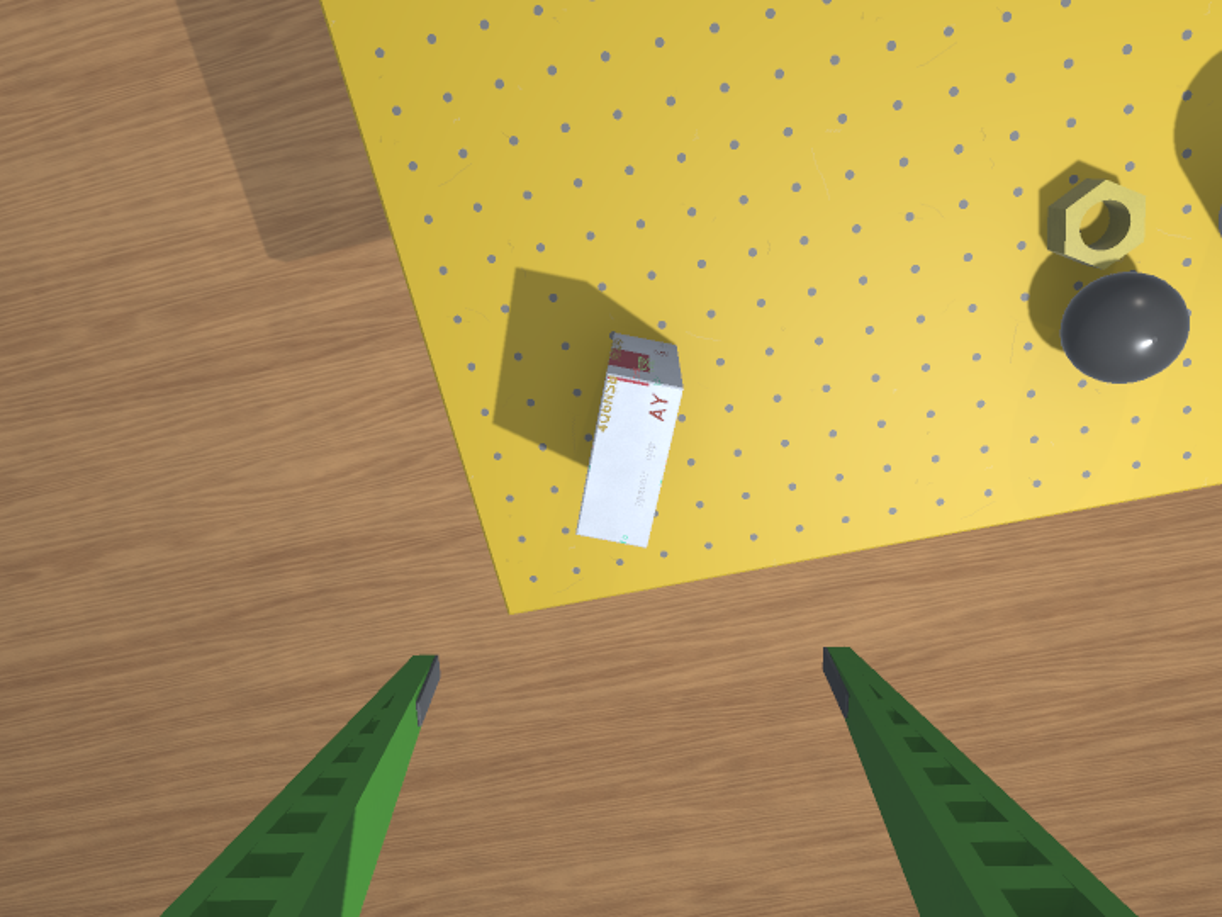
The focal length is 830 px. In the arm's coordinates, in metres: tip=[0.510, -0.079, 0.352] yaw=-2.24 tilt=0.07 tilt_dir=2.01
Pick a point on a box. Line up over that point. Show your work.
Box: at (630, 440)
Going straight down, the gripper lands at: (641, 320)
Offset right in the picture: about -0.005 m
Offset up in the picture: about -0.040 m
Picture right, in the arm's axes = (cos(yaw), sin(yaw)) = (cos(-2.24), sin(-2.24)) = (-0.620, -0.784)
Picture up, in the arm's axes = (-sin(yaw), cos(yaw)) = (0.784, -0.620)
Move = offset right * picture right + offset up * picture up = -0.005 * (-0.620, -0.784) + (-0.040) * (0.784, -0.620) = (-0.028, 0.029) m
Goal = tip + move = (0.510, -0.079) + (-0.028, 0.029) = (0.482, -0.050) m
Length of the move = sqrt((-0.028)^2 + 0.029^2) = 0.040 m
Already lined up (within 0.02 m)? 0.040 >= 0.02, so no
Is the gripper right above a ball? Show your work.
Ball: at (1124, 328)
Going straight down, the gripper lands at: (641, 320)
Offset right in the picture: about 0.234 m
Offset up in the picture: about 0.001 m
Picture right, in the arm's axes = (cos(yaw), sin(yaw)) = (cos(-2.24), sin(-2.24)) = (-0.620, -0.784)
Picture up, in the arm's axes = (-sin(yaw), cos(yaw)) = (0.784, -0.620)
Move = offset right * picture right + offset up * picture up = 0.234 * (-0.620, -0.784) + 0.001 * (0.784, -0.620) = (-0.144, -0.184) m
Goal = tip + move = (0.510, -0.079) + (-0.144, -0.184) = (0.366, -0.263) m
Length of the move = sqrt((-0.144)^2 + (-0.184)^2) = 0.234 m
Lined up (within 0.02 m)? 0.234 >= 0.02, so no
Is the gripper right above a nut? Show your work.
Nut: at (1117, 230)
Going straight down, the gripper lands at: (641, 320)
Offset right in the picture: about 0.246 m
Offset up in the picture: about 0.044 m
Picture right, in the arm's axes = (cos(yaw), sin(yaw)) = (cos(-2.24), sin(-2.24)) = (-0.620, -0.784)
Picture up, in the arm's axes = (-sin(yaw), cos(yaw)) = (0.784, -0.620)
Move = offset right * picture right + offset up * picture up = 0.246 * (-0.620, -0.784) + 0.044 * (0.784, -0.620) = (-0.118, -0.220) m
Goal = tip + move = (0.510, -0.079) + (-0.118, -0.220) = (0.392, -0.299) m
Length of the move = sqrt((-0.118)^2 + (-0.220)^2) = 0.250 m
Lined up (within 0.02 m)? 0.250 >= 0.02, so no
